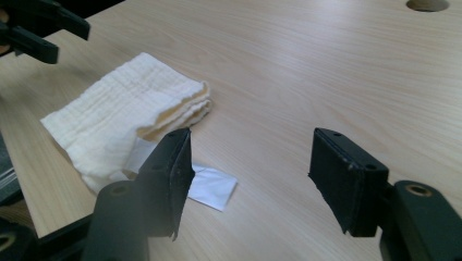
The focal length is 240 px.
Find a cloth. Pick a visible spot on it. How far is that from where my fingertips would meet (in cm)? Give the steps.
Where the fingertips would meet: pixel (249, 144), depth: about 11.2 cm
Cloth: pixel (124, 109), depth: about 25.0 cm
Ahead = object depth - fingertip depth = 25.0 - 11.2 = 13.8 cm
Right of the fingertips: about -12.1 cm
Down from the fingertips: about -2.9 cm
Straight-line distance = sqrt(ahead^2 + right^2 + down^2) = sqrt(13.8^2 + (-12.1)^2 + (-2.9)^2) = 18.6 cm
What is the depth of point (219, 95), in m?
0.27
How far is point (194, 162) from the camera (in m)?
0.21
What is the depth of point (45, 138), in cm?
27.2
